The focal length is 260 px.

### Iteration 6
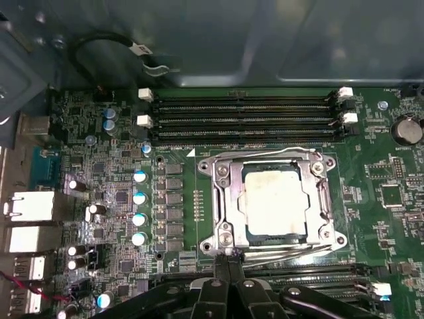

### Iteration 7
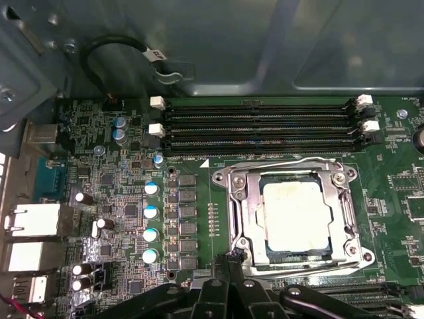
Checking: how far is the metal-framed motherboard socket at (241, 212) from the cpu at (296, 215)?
3.5cm
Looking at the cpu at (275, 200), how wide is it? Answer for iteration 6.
5.0cm
